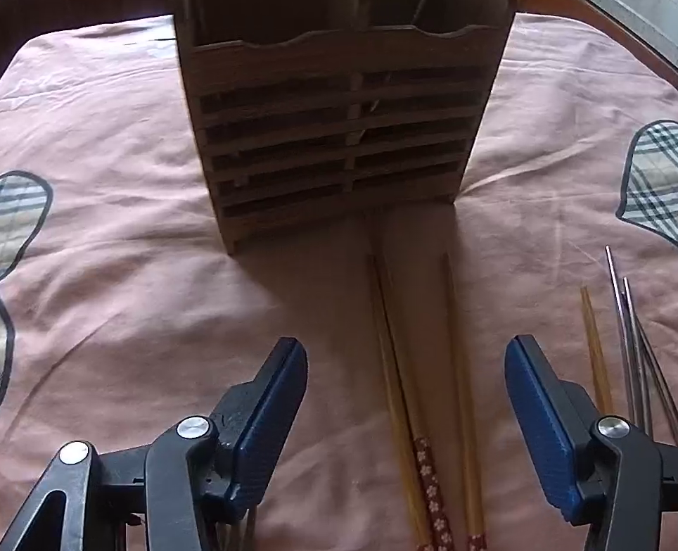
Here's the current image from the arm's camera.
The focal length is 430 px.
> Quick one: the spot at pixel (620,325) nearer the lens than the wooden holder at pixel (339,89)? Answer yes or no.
no
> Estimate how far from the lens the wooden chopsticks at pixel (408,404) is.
18.1cm
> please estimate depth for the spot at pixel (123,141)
27.7cm
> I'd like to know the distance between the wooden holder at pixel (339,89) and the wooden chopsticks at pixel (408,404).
13.7cm
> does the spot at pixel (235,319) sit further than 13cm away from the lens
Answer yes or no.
yes
